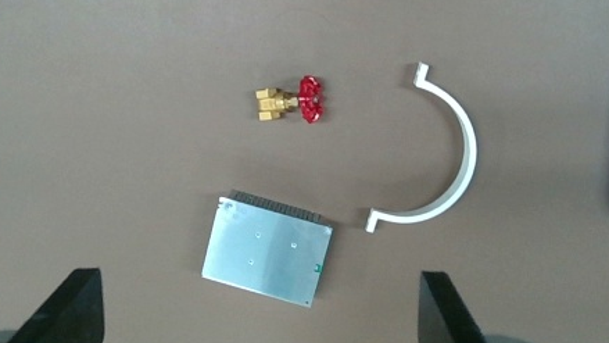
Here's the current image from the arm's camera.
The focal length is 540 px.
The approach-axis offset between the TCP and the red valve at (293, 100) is 43.9 centimetres.
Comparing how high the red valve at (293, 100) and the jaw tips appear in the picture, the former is higher.
